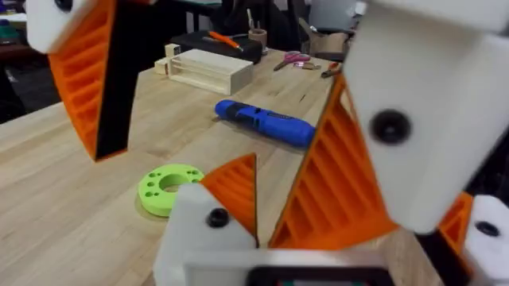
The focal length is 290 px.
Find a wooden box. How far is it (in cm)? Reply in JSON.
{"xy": [207, 70], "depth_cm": 70.1}
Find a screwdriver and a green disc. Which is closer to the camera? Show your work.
Screwdriver: pixel (266, 123), depth ≈ 51.4 cm
Green disc: pixel (169, 186), depth ≈ 40.5 cm
Comparison: 40.5 < 51.4
Closer to the camera: green disc
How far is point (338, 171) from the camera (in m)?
0.120
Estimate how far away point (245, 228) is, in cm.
12.8
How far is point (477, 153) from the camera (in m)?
0.085
